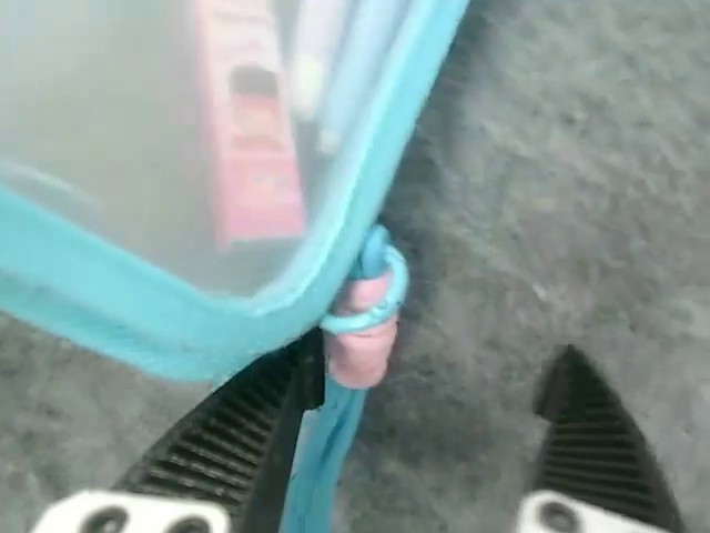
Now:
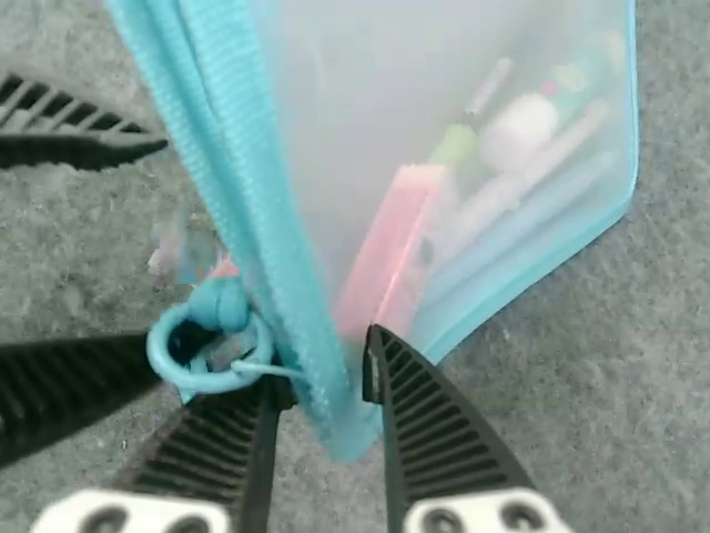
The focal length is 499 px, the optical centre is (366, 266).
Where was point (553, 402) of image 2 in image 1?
[638, 376]
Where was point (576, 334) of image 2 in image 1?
[648, 265]
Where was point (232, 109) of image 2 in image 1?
moved
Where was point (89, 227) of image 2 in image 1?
out of view
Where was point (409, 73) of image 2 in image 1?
out of view
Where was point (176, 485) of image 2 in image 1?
on the gripper
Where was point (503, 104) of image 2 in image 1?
out of view
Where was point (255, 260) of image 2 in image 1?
moved
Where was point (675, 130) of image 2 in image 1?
out of view
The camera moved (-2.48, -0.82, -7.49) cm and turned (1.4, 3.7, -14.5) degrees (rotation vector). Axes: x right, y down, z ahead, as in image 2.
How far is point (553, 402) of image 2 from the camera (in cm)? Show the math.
Same point in image 1: (638, 376)
Lens distortion: small
With the camera's turn undone = (638, 376) rotated by (-1.4, -3.7, 14.5) degrees = (563, 445)
Disparity in y = 445 − 402 = 43 px
Pixels from centre = 445 − 266 = 179 px
Depth = (focal length × move down − pixels from centre × move ahead) / disparity = (499 × (-0.82) − 179 × (-7.49)) / 43 = (-409.18 − (-1340.71)) / 43 = 931.53 / 43 = 21.7 cm
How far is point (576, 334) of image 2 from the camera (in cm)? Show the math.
Same point in image 1: (648, 265)
Lens distortion: small
With the camera's turn undone = (648, 265) rotated by (-1.4, -3.7, 14.5) degrees = (598, 341)
Disparity in x = 598 − 576 = 22 px
Pixels from centre = 598 − 366 = 232 px
Depth = (focal length × move right − pixels from centre × move ahead) / disparity = (499 × (-2.48) − 232 × (-7.49)) / 22 = (-1237.52 − (-1737.68)) / 22 = 500.16 / 22 = 22.7 cm
